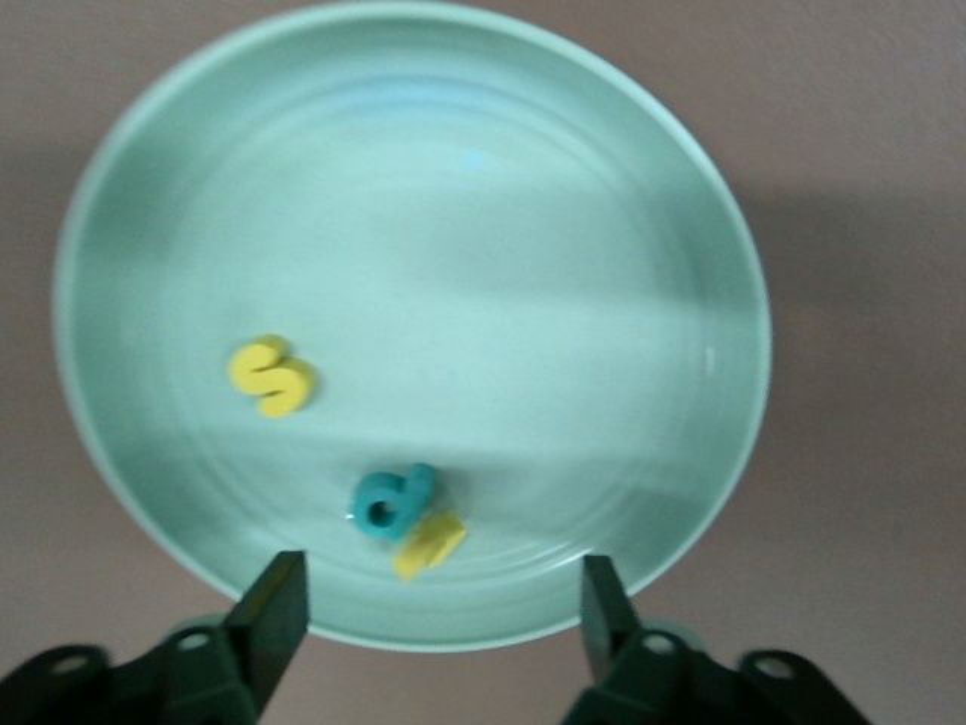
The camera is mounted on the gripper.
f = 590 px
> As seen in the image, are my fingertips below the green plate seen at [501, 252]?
yes
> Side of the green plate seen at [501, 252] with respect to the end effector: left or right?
right
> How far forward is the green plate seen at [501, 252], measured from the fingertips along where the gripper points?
18 millimeters
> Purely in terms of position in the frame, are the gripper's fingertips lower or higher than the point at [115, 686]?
higher
